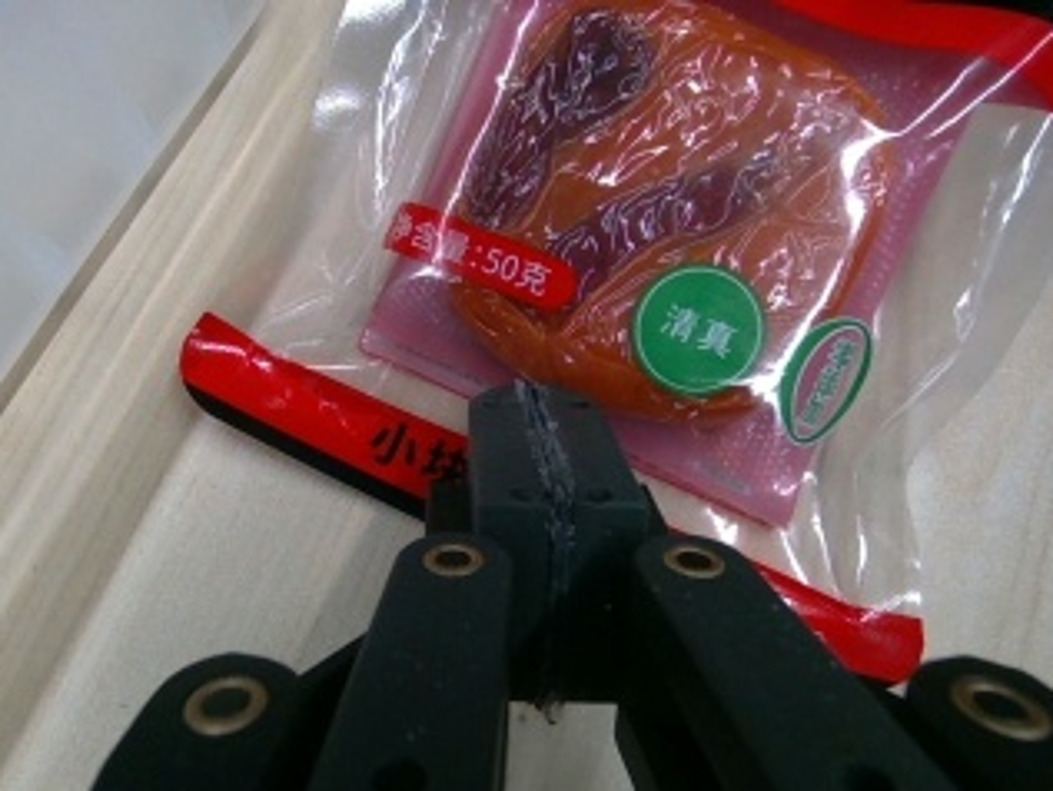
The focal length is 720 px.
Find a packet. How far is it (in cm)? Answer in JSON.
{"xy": [722, 207], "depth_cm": 10.2}
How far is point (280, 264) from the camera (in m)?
0.126
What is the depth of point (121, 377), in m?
0.119
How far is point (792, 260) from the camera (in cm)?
10.1
